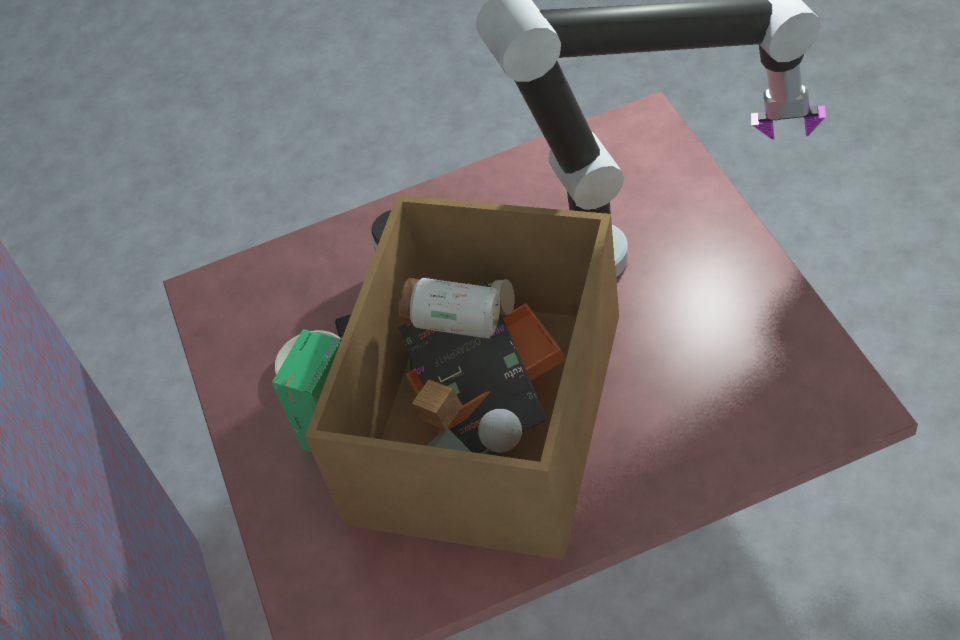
Q1. How far is pixel x=325, y=419 from where the picture was taken, in centimetres? Answer in JSON.
A1. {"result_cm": 154}

Q2. Depth estimate for the ball at x=500, y=430, please. Measure in centimetres. Answer in JSON.
A2. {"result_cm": 161}

Q3. Tell me the distance from the viewpoint to the jar at x=450, y=307. Measure in centimetres. Answer in JSON.
A3. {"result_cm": 162}

Q4. Give an estimate of the distance between pixel x=870, y=301 and the jar at x=450, y=307. Measure in centimetres. Answer in JSON.
A4. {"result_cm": 140}

